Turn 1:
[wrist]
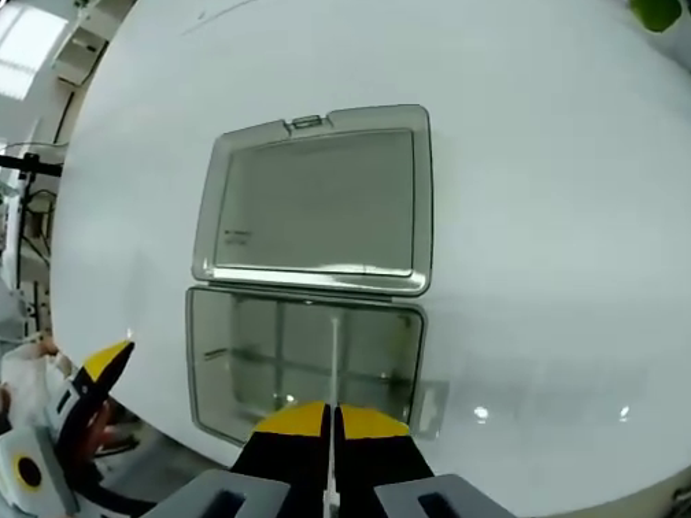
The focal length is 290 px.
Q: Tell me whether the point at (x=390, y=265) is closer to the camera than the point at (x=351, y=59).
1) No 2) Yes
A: 2
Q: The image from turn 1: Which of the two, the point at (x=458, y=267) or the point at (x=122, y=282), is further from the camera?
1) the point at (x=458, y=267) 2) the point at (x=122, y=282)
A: 2
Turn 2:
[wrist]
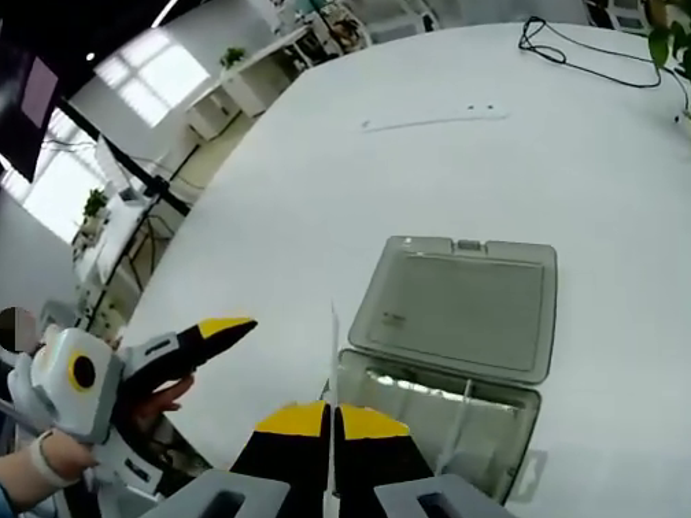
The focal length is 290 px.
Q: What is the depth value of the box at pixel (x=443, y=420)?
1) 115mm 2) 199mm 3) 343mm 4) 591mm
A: 2
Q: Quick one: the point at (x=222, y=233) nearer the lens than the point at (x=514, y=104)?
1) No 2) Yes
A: 1
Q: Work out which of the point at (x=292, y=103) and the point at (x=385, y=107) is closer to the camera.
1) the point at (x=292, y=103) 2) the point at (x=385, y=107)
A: 2
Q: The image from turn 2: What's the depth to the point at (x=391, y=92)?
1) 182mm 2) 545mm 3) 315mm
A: 2
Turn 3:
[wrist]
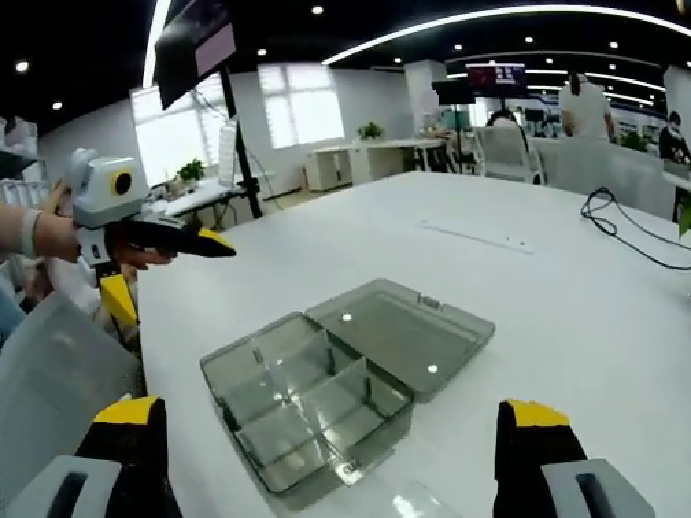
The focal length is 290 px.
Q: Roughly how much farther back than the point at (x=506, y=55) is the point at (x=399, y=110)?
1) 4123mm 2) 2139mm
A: 2
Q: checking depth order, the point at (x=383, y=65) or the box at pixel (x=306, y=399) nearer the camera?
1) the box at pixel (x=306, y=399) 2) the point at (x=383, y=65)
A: 1
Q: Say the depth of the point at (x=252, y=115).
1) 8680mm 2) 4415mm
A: 2
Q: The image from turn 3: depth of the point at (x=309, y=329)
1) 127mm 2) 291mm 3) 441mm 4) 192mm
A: 2
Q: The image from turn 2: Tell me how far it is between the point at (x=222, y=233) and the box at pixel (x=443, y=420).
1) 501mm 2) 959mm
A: 1
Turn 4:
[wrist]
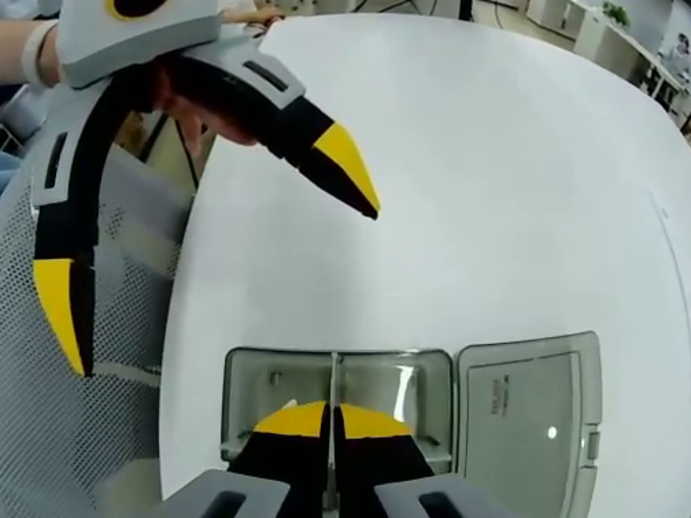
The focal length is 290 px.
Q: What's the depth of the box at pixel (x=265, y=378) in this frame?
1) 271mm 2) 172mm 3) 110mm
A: 2
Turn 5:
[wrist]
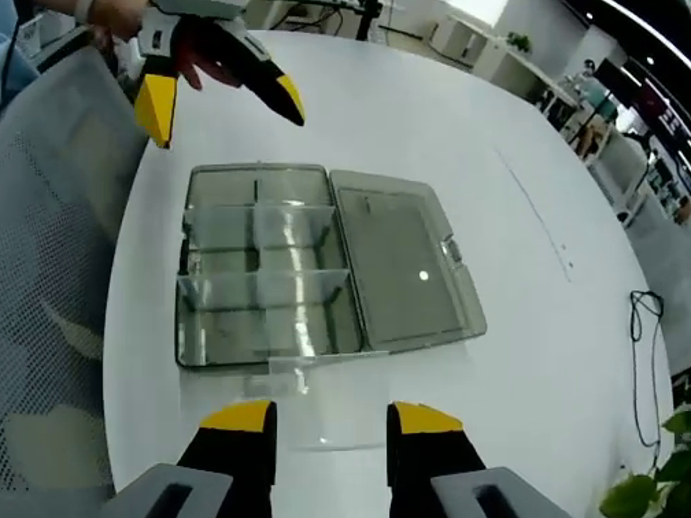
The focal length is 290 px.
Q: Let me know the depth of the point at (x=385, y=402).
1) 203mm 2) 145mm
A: 1
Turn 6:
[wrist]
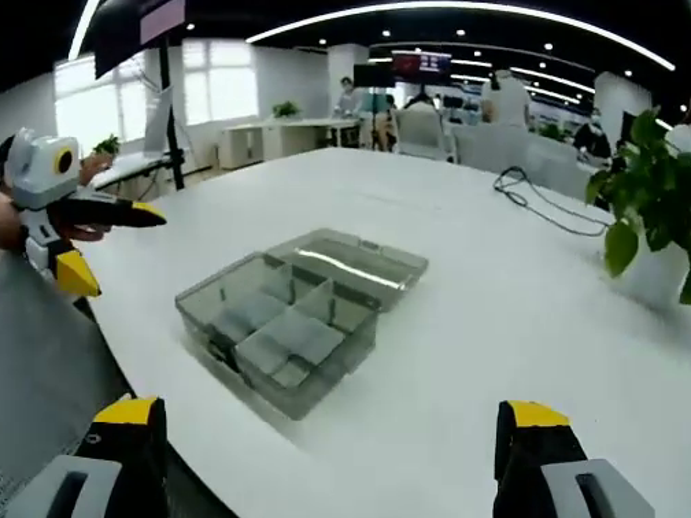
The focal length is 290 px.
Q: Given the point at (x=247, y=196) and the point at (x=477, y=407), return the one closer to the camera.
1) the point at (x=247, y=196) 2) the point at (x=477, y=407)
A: 2
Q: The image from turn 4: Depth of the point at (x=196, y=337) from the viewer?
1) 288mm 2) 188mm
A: 2
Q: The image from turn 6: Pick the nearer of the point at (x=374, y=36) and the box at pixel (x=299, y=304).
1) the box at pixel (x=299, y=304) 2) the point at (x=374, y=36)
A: 1
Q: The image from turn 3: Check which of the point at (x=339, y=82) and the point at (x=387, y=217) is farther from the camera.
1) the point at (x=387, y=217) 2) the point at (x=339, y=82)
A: 2
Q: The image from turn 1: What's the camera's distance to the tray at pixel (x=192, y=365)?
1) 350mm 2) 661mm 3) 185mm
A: 3
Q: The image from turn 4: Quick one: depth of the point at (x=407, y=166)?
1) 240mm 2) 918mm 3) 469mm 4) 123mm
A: 1
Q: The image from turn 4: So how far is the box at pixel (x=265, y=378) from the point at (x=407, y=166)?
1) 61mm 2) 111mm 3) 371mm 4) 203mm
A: 4
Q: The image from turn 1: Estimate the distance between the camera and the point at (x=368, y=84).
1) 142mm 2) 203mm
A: 2
